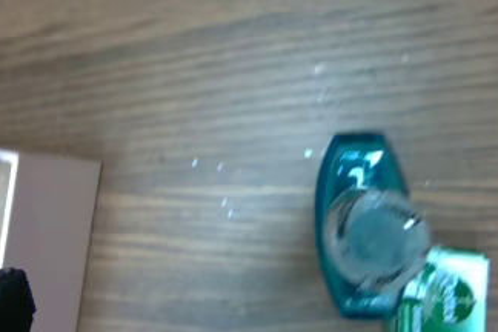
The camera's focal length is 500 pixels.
(1) Find the gripper-frame vertical offset from the pointing axis to the green packet located at 435,331.
[A] 158 millimeters down
[B] 158 millimeters up
Solution: [A]
(2) left or right for the green packet located at 435,331
[A] left
[B] right
Solution: [B]
(3) Does the TCP fall short of the green packet located at 435,331 after 300 millimeters along its heading?
[A] Yes
[B] No
Solution: [B]
